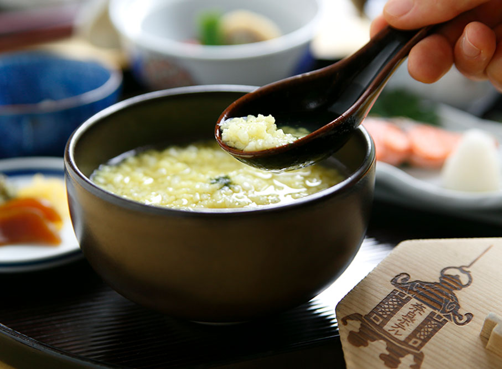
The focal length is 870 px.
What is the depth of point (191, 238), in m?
0.320
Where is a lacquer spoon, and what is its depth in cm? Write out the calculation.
Pixel: (322, 101)
Opposite edges: (236, 157), (429, 30)
Size in pixels = √((429 − 236)² + (157 − 30)²) = 231 px
True size ≈ 10.4 cm
Distance = focal length × true size / size in pixels = 870 × 10.4 / 231 = 39.2 cm
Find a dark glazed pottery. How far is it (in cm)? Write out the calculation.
Pixel: (211, 238)
Opposite edges: (67, 180), (352, 255)
Size in pixels = √((352 − 67)² + (255 − 180)²) = 295 px
True size ≈ 11.4 cm
Distance = focal length × true size / size in pixels = 870 × 11.4 / 295 = 33.6 cm
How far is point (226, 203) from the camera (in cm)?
36.5
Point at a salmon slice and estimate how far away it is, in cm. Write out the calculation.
Pixel: (431, 145)
Opposite edges: (411, 149), (459, 140)
Size in pixels = √((459 − 411)² + (149 − 140)²) = 49 px
True size ≈ 3.0 cm
Distance = focal length × true size / size in pixels = 870 × 3.0 / 49 = 53.3 cm
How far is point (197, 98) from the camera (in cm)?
42.1
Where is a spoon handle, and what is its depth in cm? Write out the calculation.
Pixel: (374, 67)
Opposite edges: (334, 110), (427, 26)
Size in pixels = √((427 − 334)² + (110 − 26)²) = 125 px
True size ≈ 5.7 cm
Distance = focal length × true size / size in pixels = 870 × 5.7 / 125 = 39.7 cm
